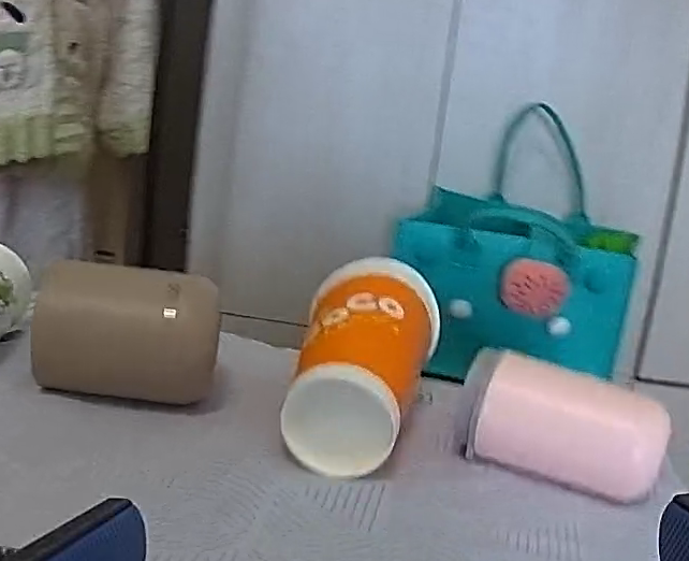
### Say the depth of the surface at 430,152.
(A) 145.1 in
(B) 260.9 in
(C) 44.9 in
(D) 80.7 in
C

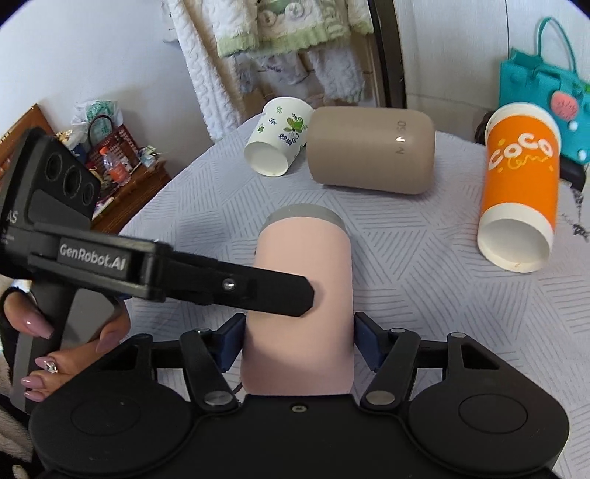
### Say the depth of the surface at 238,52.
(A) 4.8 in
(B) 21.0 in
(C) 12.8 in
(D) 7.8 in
B

